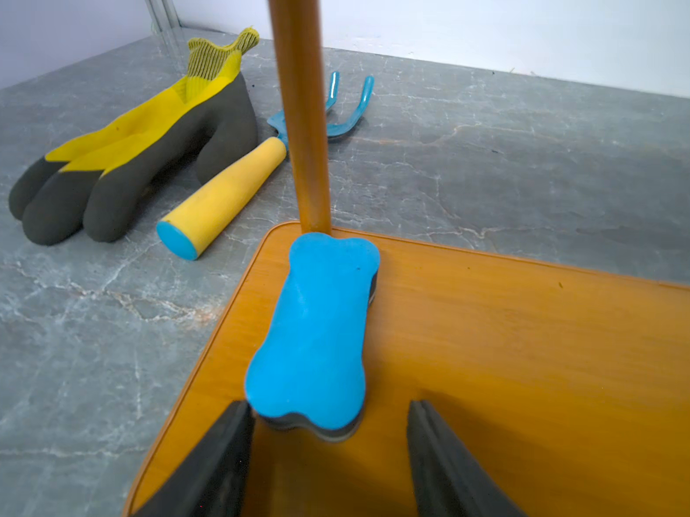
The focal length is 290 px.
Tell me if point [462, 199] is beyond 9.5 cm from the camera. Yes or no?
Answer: Yes
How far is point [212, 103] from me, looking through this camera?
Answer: Approx. 20.6 cm
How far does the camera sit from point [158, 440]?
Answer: Approx. 10.5 cm
